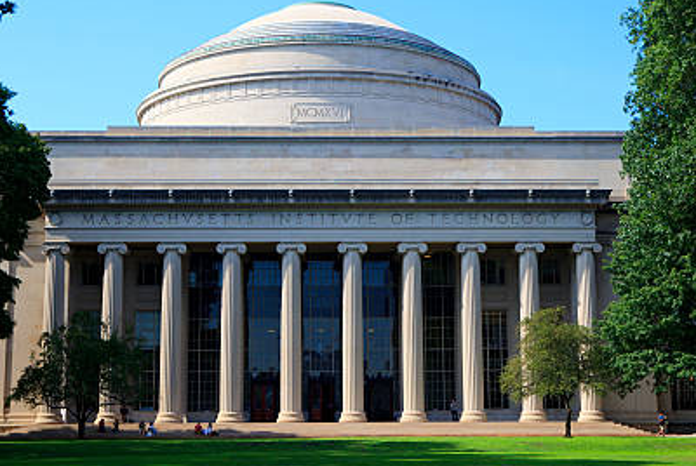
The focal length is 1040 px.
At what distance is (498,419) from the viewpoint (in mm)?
62535

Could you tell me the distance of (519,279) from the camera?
63.5 metres

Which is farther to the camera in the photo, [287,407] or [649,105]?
[287,407]

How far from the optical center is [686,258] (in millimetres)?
35145

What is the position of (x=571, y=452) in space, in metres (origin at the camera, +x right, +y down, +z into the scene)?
(7.21, 7.09, 34.00)

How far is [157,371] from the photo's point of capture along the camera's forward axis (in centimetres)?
6283

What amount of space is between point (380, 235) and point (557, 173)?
1274 centimetres

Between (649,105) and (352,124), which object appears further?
(352,124)

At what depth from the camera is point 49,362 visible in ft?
162

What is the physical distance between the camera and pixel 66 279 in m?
62.0

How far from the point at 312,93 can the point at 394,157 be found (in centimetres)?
1187

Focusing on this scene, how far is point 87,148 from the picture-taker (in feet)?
214

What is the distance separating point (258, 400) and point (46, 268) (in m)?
15.2

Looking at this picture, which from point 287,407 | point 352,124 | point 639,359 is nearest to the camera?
point 639,359

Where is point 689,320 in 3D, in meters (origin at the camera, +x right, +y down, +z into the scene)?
(16.18, 4.15, 49.80)

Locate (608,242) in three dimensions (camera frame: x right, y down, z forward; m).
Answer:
(15.88, 0.57, 63.93)

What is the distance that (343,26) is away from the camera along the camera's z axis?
78.0 metres

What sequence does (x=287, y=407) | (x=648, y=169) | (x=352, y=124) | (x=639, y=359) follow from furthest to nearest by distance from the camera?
(x=352, y=124) → (x=287, y=407) → (x=639, y=359) → (x=648, y=169)

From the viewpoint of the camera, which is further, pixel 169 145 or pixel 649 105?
pixel 169 145

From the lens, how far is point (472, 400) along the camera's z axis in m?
60.6

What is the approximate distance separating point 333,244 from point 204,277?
8333 mm

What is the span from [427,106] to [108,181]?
80.9 feet

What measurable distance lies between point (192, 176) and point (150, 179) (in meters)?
2.60
